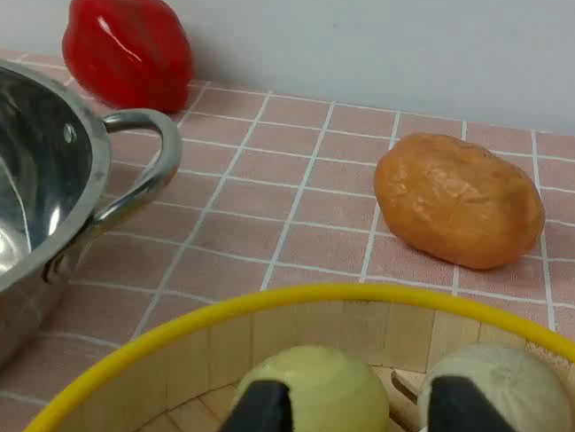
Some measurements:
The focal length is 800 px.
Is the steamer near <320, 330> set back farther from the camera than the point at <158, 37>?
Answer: nope
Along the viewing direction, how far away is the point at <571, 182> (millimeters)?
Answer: about 498 mm
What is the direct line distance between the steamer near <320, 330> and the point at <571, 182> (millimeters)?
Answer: about 255 mm
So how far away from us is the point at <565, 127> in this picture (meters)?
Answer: about 0.570 m
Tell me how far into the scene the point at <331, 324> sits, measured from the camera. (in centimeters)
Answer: about 31.8 cm
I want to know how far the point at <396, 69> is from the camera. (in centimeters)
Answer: about 57.8 cm
